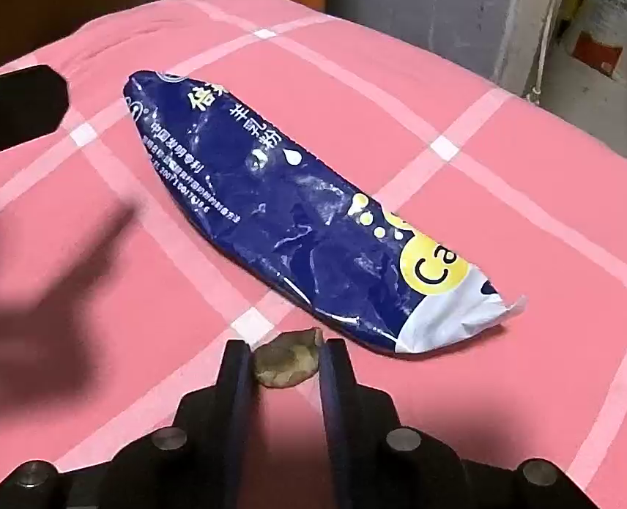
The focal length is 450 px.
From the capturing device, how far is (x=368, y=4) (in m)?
0.55

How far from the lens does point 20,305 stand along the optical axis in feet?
0.41

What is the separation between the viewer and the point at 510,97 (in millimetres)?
193

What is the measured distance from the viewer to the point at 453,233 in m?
0.15

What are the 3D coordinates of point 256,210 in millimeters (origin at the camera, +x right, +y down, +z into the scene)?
(-18, -14, 141)

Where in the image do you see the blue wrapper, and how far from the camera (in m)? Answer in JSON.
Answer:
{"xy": [305, 218], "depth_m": 0.142}

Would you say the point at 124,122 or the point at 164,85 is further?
the point at 124,122

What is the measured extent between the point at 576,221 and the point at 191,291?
145mm

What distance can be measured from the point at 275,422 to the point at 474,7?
546 millimetres

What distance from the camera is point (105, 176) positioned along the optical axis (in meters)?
0.15

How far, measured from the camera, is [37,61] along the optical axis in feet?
0.58

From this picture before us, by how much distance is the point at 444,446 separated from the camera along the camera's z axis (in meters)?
0.08

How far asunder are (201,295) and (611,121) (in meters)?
1.24

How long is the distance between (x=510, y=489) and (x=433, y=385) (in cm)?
5.3

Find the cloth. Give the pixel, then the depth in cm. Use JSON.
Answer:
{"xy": [613, 262], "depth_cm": 14.4}

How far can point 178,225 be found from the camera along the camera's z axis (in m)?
0.15

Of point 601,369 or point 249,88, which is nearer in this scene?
point 601,369

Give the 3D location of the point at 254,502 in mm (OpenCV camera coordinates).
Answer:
(-14, 64, 103)

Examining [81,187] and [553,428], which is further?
[81,187]
